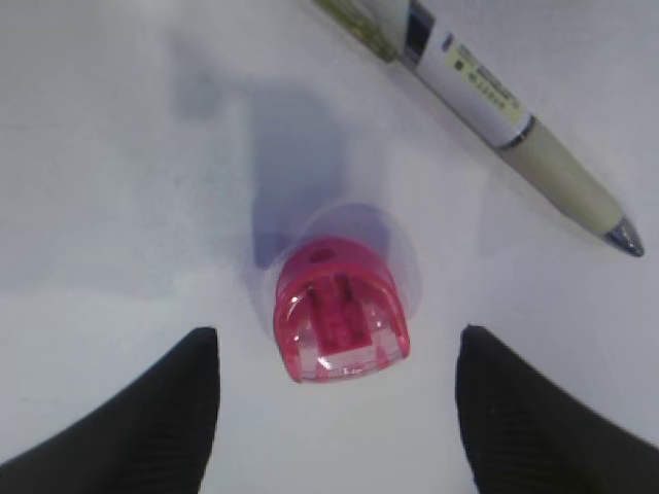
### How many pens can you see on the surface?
One pen

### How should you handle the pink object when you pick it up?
Grip it gently by its sides

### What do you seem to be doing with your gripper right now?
Reaching to grasp the pink object

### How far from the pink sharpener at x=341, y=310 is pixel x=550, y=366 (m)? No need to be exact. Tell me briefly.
About 0.08 m apart.

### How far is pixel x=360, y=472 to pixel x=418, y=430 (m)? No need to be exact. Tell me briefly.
Close to 0.03 m.

